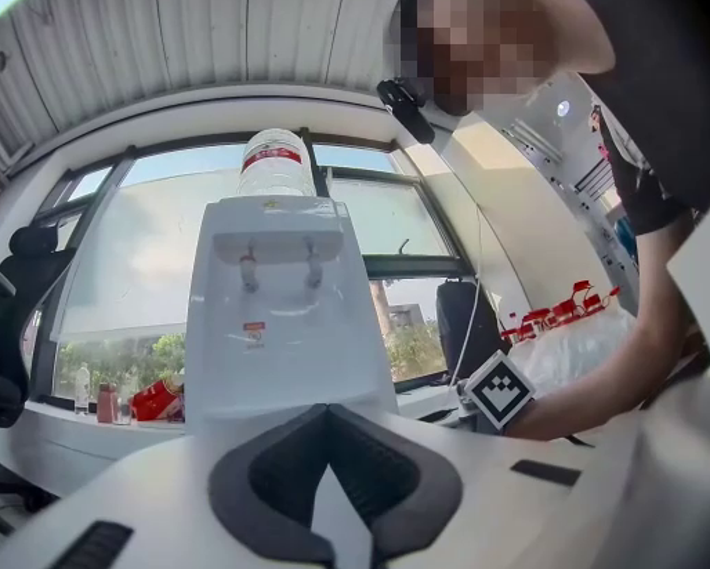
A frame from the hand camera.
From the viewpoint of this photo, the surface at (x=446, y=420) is 9.2 inches away.
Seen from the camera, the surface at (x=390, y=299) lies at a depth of 46.2 inches.
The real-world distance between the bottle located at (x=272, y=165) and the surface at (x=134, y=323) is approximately 38.8 inches.
